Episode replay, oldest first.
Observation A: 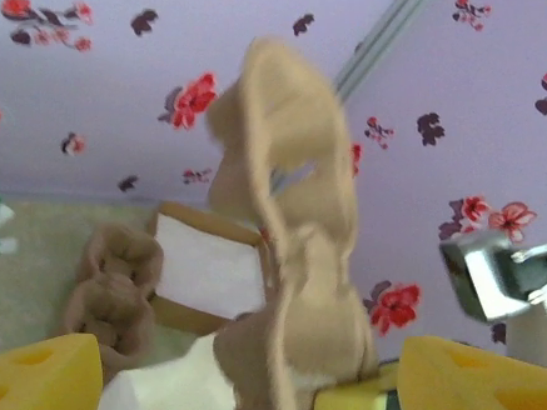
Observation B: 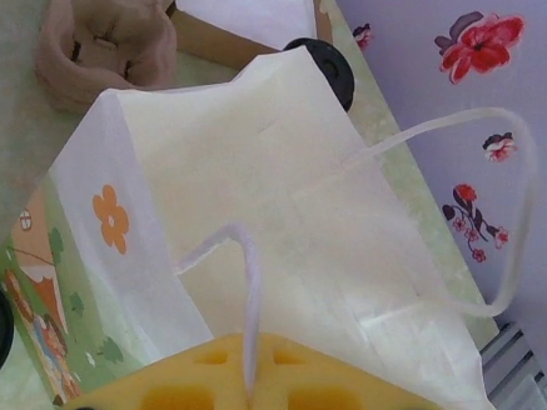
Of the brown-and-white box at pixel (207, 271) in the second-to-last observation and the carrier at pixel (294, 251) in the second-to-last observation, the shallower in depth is the carrier.
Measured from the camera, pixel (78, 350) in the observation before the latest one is 83 mm away.
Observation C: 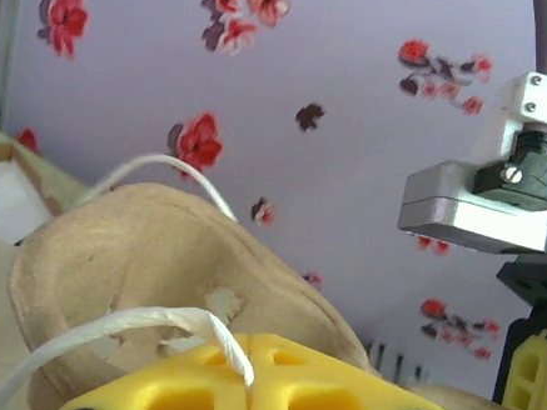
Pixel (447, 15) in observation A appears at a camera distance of 818 mm.
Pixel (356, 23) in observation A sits 846 mm from the camera.
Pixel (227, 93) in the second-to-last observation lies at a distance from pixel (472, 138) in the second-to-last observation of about 570 mm.
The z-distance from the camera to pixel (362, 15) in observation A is 841 mm.
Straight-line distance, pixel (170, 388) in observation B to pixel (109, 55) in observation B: 405 mm.
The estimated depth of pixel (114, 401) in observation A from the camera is 349 mm.
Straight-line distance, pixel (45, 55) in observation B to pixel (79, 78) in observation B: 32 mm.
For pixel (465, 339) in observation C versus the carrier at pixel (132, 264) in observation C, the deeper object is pixel (465, 339) in observation C.
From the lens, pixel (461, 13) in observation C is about 545 mm away.
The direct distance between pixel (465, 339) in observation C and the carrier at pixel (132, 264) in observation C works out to 651 mm.
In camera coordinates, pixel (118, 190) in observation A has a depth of 879 mm.
